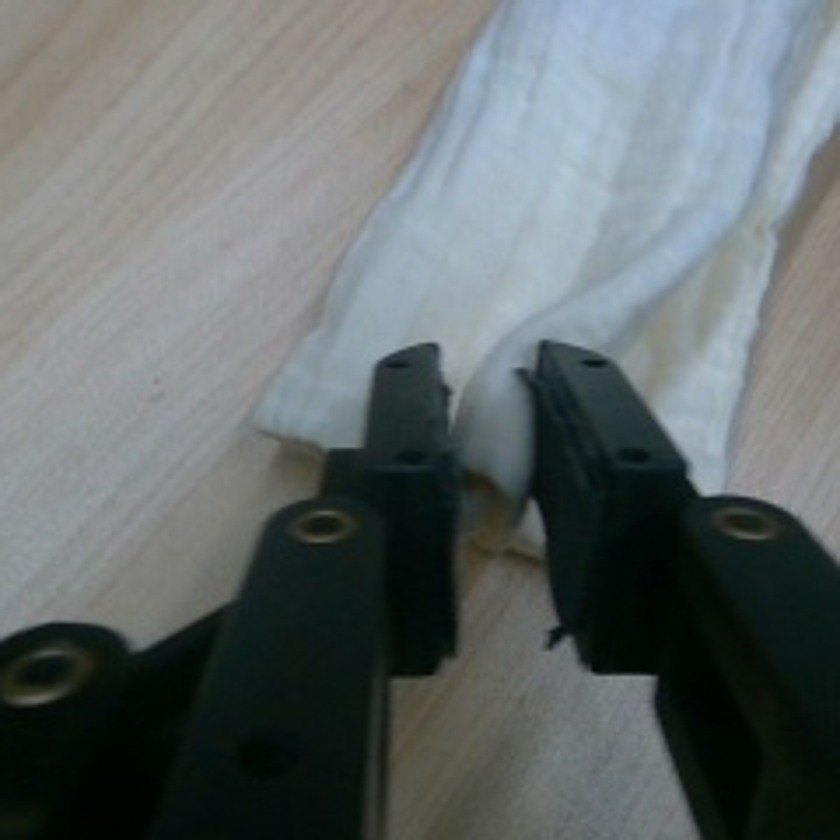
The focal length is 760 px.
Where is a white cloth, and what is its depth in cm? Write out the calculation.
Pixel: (575, 218)
Edges: (414, 154), (764, 287)
Size in the image = √((764 - 414)² + (287 - 154)²) = 374 px
Physical size ≈ 7.0 cm
Distance from the camera = focal length · physical size / size in the image = 760 · 7.0 / 374 = 14.2 cm
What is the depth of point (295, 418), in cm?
12.6
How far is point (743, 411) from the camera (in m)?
0.136
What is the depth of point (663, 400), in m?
0.126
